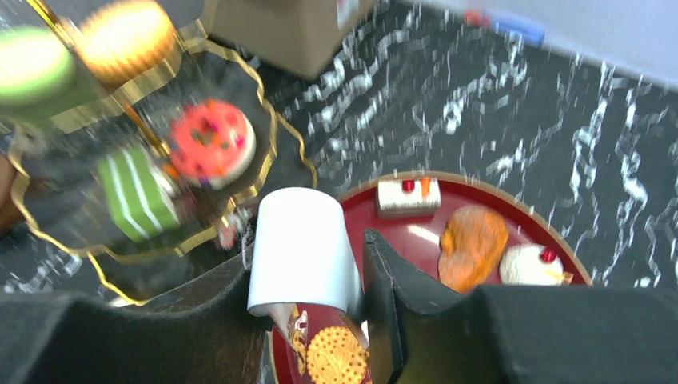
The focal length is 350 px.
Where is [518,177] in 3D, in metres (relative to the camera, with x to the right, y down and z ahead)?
(0.207, -0.021, 0.400)

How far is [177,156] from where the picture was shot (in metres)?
0.26

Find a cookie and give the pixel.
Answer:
[336,356]

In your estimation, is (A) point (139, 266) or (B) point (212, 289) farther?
(A) point (139, 266)

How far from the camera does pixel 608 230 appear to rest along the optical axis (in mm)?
366

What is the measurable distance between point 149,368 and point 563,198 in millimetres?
438

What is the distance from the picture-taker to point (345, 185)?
408 mm

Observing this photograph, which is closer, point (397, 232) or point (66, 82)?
point (66, 82)

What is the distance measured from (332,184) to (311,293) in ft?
1.04

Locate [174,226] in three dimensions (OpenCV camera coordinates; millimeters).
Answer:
(-124, 23, 259)

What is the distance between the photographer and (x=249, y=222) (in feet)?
1.24

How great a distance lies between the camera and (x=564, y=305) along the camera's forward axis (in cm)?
3.3

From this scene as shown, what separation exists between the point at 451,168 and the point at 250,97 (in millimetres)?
243

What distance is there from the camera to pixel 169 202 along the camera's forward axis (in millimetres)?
252

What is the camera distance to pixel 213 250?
1.229 ft

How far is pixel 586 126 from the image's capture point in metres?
0.42

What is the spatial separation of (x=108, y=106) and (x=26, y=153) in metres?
0.15

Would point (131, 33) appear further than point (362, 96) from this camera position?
No

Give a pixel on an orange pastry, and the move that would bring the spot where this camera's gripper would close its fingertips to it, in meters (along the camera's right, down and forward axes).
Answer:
(472, 244), offset (0.139, 0.031, 0.194)
